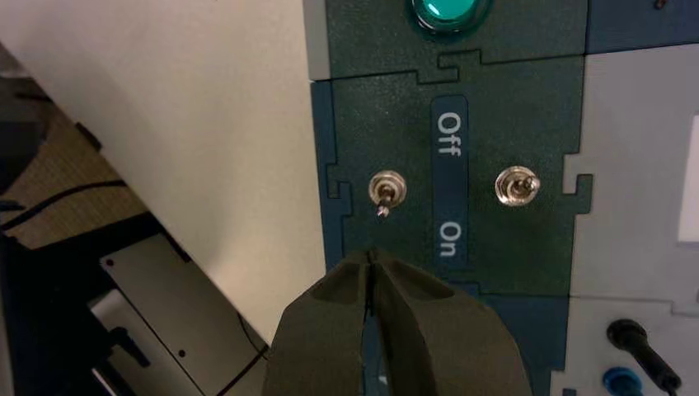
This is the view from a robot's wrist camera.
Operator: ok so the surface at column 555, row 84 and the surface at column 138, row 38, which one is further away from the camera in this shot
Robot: the surface at column 138, row 38
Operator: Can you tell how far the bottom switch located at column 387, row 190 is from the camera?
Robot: 0.16 m
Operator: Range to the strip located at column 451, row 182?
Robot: 0.16 m
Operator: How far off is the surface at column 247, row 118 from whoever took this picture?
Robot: 0.26 m
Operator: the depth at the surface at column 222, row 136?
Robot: 0.27 m
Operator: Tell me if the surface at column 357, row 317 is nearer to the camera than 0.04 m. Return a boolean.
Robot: false
